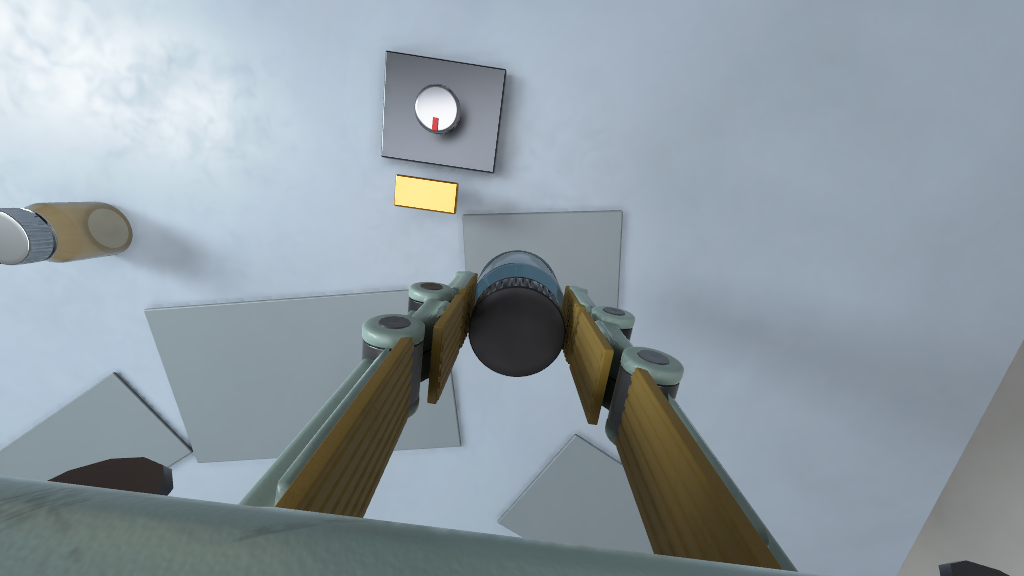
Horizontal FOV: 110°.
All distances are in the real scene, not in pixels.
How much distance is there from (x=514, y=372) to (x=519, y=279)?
5.0 cm

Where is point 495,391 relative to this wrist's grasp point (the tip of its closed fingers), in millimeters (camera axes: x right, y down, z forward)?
(-25, 117, 263)

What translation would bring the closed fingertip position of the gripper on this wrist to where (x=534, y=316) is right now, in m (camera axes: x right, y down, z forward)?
(0.008, -0.002, -0.016)

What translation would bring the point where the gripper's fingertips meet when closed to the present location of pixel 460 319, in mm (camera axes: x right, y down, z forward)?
(-28, -1, -27)

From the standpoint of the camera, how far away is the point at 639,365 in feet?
0.396

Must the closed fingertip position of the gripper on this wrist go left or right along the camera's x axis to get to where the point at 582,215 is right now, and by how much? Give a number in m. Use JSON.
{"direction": "right", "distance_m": 0.075}

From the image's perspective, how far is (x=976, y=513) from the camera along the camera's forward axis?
1107 mm

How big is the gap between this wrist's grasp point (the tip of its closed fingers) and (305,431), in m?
0.129

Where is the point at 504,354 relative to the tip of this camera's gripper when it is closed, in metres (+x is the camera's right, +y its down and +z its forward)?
(-0.007, 0.019, -0.010)

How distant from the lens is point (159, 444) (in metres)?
0.478

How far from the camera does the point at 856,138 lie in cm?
38.4

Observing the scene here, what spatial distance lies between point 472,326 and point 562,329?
4.6 cm

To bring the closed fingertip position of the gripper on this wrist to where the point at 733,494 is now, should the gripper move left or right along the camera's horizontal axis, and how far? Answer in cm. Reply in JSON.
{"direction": "right", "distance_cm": 4.0}

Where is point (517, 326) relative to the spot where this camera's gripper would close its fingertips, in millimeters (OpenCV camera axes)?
(-1, 4, -14)

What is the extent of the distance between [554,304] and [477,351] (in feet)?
0.156

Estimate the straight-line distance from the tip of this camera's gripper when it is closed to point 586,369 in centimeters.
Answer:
5.9

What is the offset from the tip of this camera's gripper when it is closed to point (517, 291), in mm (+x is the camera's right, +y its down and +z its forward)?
(-1, -15, -19)

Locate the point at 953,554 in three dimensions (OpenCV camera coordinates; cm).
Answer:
(140.9, 85.0, 114.7)

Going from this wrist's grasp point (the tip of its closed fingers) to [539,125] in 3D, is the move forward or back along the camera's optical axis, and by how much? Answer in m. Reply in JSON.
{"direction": "forward", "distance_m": 0.182}

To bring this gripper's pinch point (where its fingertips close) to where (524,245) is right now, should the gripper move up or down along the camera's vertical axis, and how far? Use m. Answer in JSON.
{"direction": "up", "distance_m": 0.065}
